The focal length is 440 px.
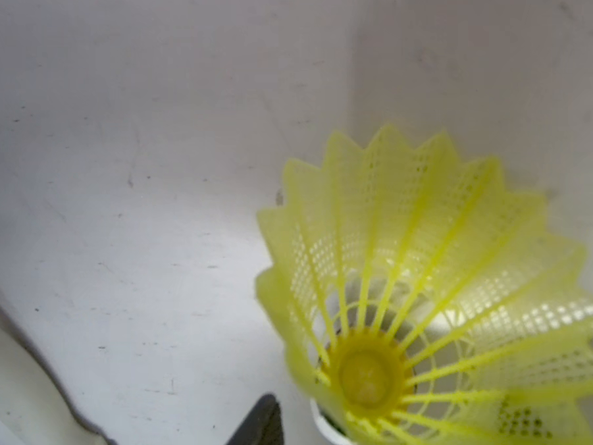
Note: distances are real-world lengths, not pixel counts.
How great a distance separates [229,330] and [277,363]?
1.9 cm

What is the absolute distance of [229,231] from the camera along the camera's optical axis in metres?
0.137

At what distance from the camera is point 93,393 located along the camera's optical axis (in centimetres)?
21.8

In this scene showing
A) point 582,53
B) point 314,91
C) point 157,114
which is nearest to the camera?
point 582,53

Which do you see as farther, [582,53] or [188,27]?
[188,27]

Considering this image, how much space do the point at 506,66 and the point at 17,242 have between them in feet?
0.594

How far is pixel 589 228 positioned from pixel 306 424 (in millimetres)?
117

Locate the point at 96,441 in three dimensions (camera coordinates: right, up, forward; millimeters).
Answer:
(-85, -89, 231)

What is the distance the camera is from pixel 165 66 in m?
0.119

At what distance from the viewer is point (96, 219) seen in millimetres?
161

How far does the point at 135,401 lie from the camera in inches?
8.15

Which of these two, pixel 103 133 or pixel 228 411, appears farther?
pixel 228 411

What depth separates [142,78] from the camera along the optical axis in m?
0.125

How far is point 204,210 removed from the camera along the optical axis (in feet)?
0.453

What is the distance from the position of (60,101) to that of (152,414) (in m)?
0.124

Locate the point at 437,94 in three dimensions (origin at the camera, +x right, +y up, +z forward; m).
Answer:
(0.031, 0.026, 0.090)

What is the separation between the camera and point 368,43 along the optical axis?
9.2 centimetres
